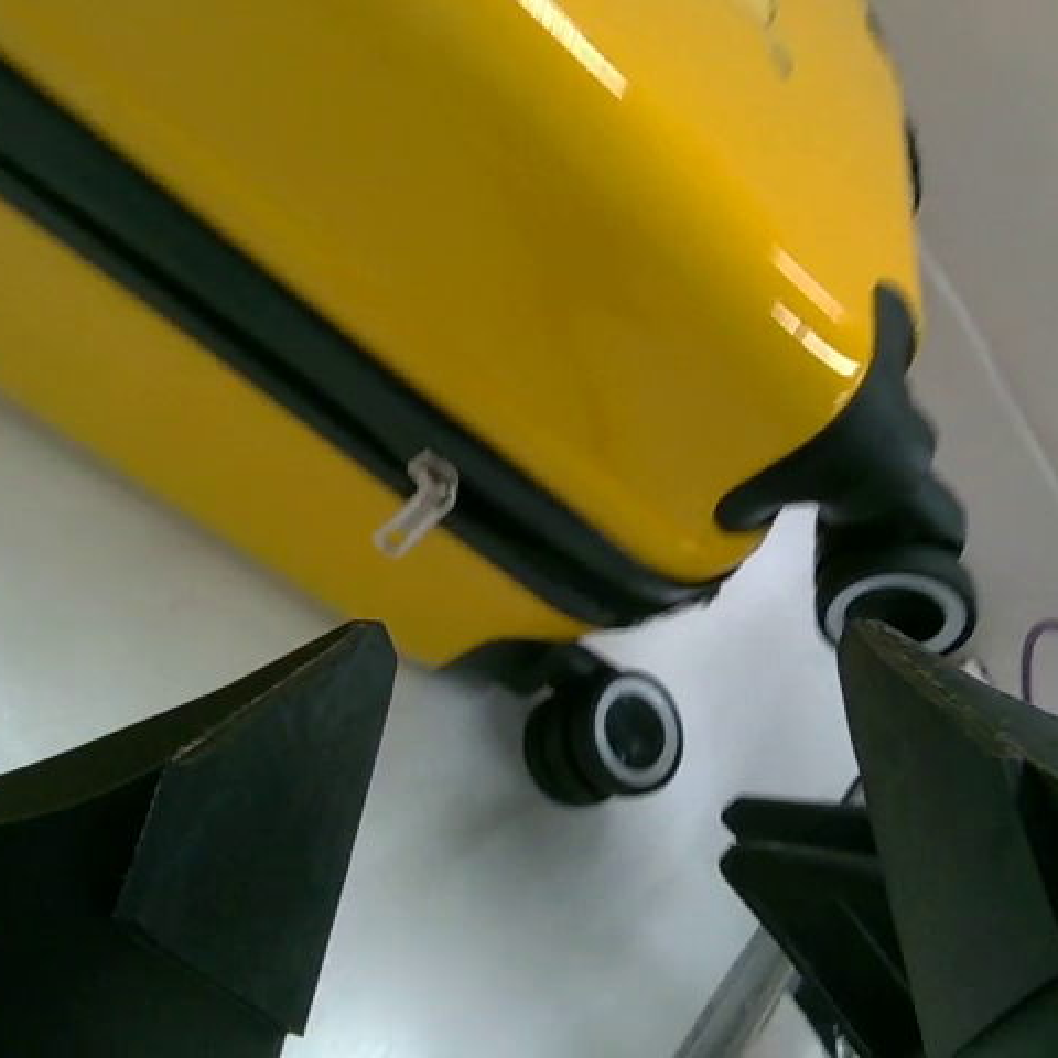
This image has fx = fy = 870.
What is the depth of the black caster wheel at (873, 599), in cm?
27.9
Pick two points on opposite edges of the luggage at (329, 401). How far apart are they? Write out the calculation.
Real size ≈ 28.8 cm
Endpoints: (14, 401), (907, 401)
Apparent size = 907 − 14 = 893 px
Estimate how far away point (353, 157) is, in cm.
19.7
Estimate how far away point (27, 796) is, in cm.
7.4
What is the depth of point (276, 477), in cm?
27.8
